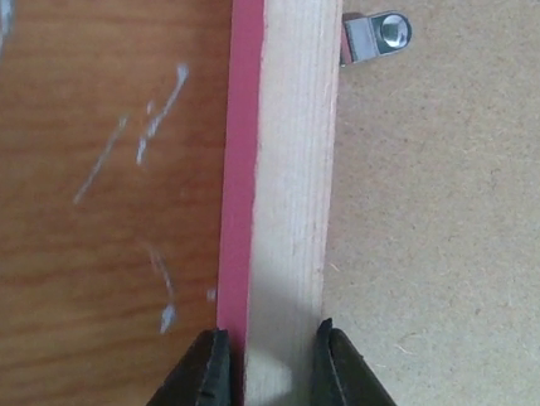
Query: How much distance lies between the surface at [62, 382] and the surface at [176, 93], point to point?
a: 3.2 centimetres b: 5.9 centimetres c: 11.1 centimetres d: 20.9 centimetres
Result: b: 5.9 centimetres
Query: whether the surface at [337, 47] is farther from the viewer than the surface at [480, 222]
a: Yes b: No
Result: b: No
Query: Roughly how far is the surface at [129, 155] from the surface at [337, 47] in the actual scene?
a: 4.4 centimetres b: 8.1 centimetres
Result: a: 4.4 centimetres
Query: The surface at [62, 382] — depth?
a: 4.9 centimetres b: 9.5 centimetres
Result: b: 9.5 centimetres
Query: The surface at [129, 155] closer than the surface at [414, 358]?
a: No b: Yes
Result: b: Yes
Query: Tell me if the surface at [176, 93] is nearer to the camera than 7.4 centimetres.
a: Yes b: No
Result: b: No
